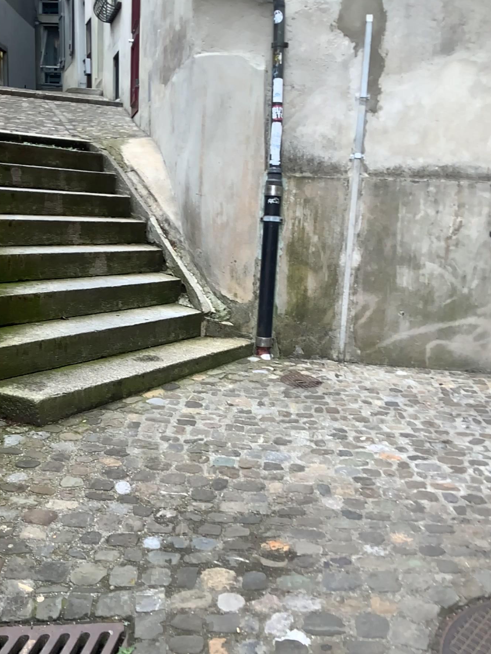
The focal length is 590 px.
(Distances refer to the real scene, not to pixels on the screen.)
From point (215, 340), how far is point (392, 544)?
216 cm

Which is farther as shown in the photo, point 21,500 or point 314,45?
point 314,45

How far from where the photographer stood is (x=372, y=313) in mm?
4075

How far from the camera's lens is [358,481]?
2.54 meters

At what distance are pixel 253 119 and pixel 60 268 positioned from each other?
5.42 feet

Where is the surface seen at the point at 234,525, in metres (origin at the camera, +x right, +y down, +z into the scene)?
(-0.04, 0.74, 2.18)

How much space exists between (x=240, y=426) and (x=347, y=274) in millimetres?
1549

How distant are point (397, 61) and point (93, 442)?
10.2 feet

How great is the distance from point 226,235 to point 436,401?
1804mm

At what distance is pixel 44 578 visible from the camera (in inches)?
73.2

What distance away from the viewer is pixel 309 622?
1.73 meters

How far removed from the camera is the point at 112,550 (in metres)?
2.00

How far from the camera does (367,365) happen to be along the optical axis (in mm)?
4054

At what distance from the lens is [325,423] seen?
3106 millimetres

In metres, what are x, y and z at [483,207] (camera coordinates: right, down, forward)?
(1.60, -0.80, 3.94)

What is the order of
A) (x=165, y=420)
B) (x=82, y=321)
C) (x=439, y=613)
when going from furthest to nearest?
(x=82, y=321) → (x=165, y=420) → (x=439, y=613)

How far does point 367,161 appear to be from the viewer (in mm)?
3992

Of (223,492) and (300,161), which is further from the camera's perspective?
(300,161)

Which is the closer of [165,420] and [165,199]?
[165,420]

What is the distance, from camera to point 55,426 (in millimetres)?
2816

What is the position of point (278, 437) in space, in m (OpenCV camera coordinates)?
(0.17, 0.55, 2.92)

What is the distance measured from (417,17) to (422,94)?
49cm

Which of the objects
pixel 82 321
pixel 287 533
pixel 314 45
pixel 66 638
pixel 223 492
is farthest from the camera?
pixel 314 45
